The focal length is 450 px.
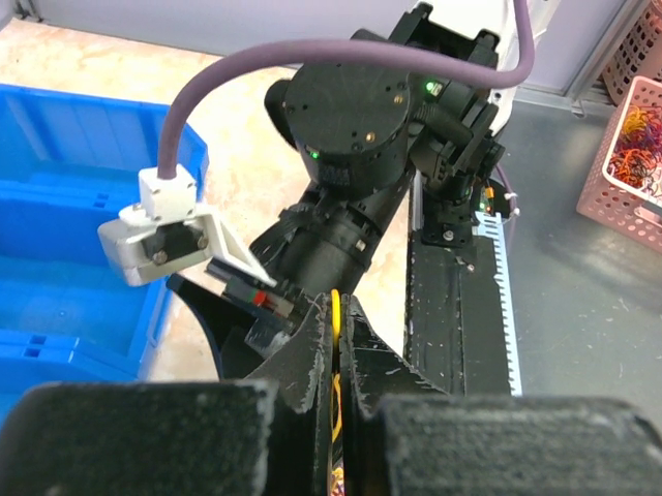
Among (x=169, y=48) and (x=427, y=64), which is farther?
(x=169, y=48)

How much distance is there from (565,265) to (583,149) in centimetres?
26.4

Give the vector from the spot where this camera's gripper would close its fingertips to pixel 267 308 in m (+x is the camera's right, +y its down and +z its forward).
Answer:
(-0.032, 0.009, 0.060)

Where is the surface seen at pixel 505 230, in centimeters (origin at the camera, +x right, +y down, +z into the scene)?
(24.6, -2.4, 62.6)

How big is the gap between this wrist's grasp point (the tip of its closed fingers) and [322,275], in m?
0.098

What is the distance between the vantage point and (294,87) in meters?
0.201

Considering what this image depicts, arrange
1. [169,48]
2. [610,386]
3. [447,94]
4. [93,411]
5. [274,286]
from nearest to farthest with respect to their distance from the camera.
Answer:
[93,411] → [274,286] → [447,94] → [610,386] → [169,48]

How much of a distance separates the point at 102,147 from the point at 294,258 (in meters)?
0.442

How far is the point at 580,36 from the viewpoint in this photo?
2.424 feet

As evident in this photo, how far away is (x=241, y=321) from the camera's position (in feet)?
0.966

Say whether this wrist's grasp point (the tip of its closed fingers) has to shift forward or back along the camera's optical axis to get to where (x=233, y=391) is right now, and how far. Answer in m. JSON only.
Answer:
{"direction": "back", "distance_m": 0.115}

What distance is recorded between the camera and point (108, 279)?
1.684ft

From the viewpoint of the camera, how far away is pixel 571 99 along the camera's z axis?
32.41 inches

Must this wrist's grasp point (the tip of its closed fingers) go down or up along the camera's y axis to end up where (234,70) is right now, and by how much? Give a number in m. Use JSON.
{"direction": "up", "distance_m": 0.077}

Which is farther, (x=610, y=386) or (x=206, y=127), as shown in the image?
(x=206, y=127)

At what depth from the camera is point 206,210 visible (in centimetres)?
20.3

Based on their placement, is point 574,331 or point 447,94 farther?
point 574,331

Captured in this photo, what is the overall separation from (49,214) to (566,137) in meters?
0.774

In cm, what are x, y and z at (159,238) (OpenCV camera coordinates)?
(-7.3, -0.4, 19.2)

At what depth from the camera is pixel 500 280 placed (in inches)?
22.60

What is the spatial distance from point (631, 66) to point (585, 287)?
46.2 cm

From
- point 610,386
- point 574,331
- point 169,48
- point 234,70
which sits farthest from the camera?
point 169,48

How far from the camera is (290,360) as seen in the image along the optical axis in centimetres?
9.1

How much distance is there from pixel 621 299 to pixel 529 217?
0.528 ft

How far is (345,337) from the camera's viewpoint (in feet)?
0.342

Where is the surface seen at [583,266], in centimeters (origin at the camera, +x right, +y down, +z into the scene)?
(34.8, 2.5, 60.6)

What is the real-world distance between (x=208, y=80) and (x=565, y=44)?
2.649 feet
